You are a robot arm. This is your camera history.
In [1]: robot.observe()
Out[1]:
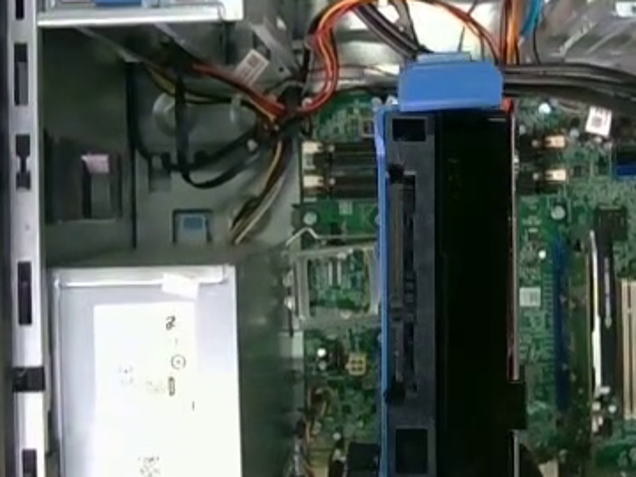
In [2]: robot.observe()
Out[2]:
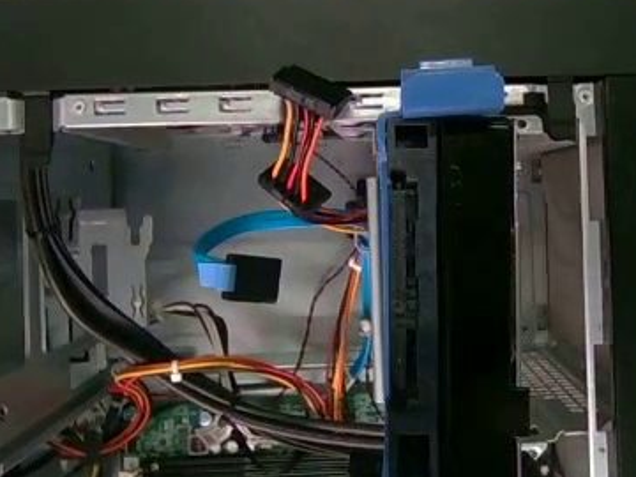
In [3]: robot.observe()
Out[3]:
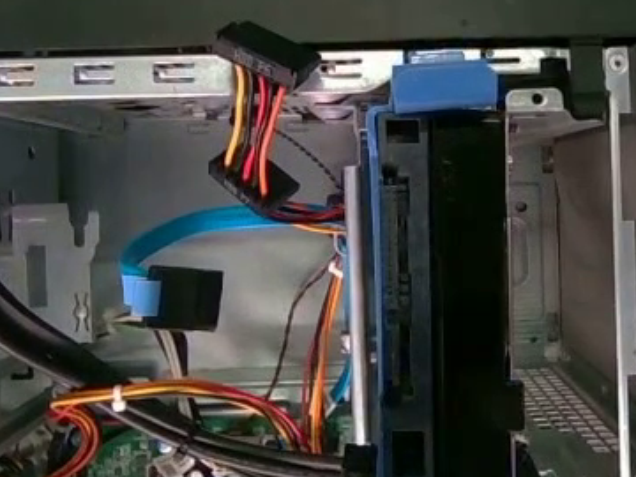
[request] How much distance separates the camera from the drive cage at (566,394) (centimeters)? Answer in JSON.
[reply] {"result_cm": 29.4}
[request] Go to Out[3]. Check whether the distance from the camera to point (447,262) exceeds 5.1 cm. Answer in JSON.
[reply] {"result": true}
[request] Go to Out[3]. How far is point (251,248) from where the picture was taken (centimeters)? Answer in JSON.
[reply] {"result_cm": 37.3}
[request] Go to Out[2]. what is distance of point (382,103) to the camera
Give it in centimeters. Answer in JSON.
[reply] {"result_cm": 24.6}
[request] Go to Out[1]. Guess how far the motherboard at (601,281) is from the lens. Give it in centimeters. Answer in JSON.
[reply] {"result_cm": 35.8}
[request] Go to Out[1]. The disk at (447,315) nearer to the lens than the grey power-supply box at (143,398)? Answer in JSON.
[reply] {"result": true}
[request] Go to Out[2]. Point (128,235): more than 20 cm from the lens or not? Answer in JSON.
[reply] {"result": true}
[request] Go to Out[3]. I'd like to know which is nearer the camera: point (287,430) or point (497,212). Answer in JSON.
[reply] {"result": "point (497,212)"}
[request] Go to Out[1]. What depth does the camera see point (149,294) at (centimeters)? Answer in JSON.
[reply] {"result_cm": 31.3}
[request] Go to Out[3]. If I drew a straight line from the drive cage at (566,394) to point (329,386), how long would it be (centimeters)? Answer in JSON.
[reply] {"result_cm": 10.2}
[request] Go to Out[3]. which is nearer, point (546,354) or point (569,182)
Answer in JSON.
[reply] {"result": "point (569,182)"}
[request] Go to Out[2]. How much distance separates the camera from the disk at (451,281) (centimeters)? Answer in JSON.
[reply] {"result_cm": 11.5}
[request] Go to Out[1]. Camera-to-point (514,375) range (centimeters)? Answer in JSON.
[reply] {"result_cm": 12.6}
